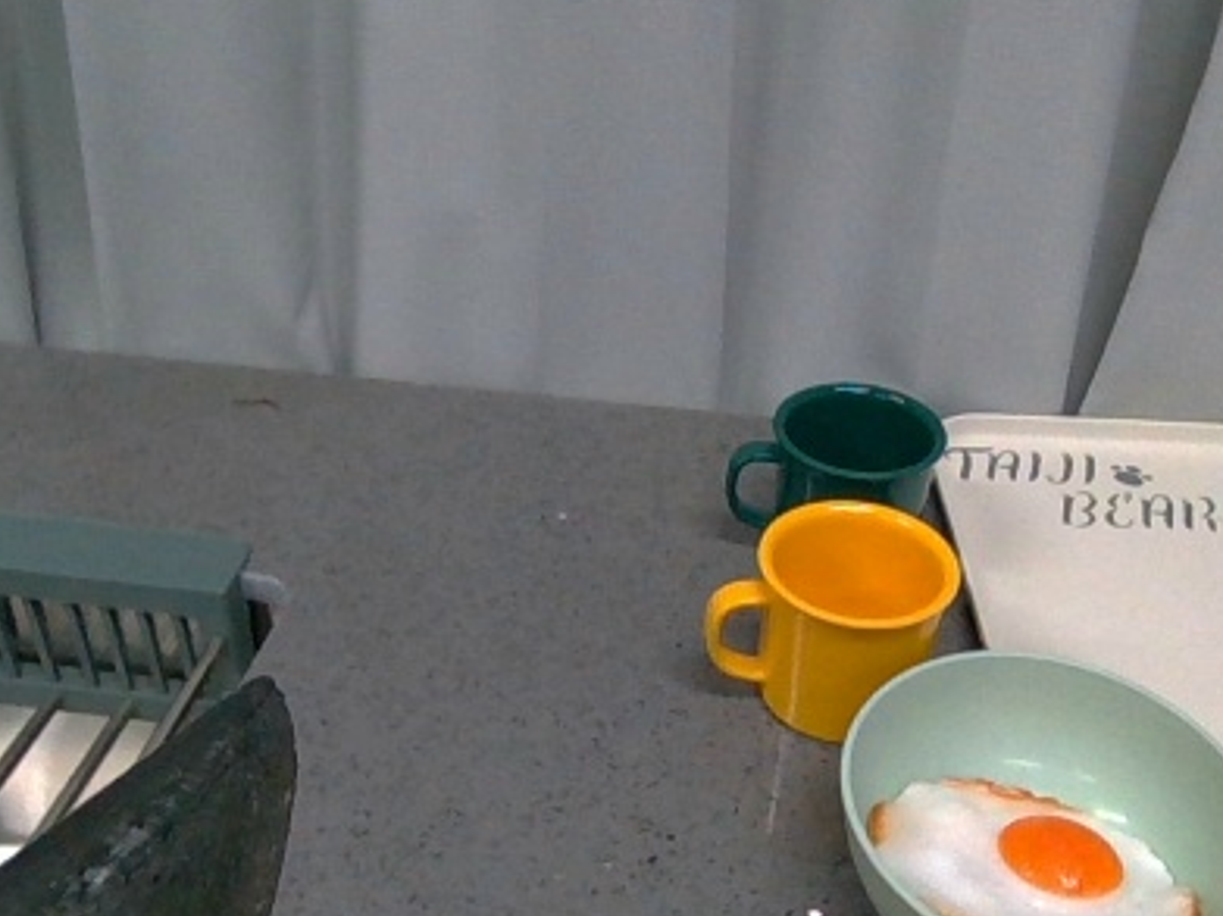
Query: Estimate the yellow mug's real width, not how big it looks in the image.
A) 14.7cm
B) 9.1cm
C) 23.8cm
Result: B
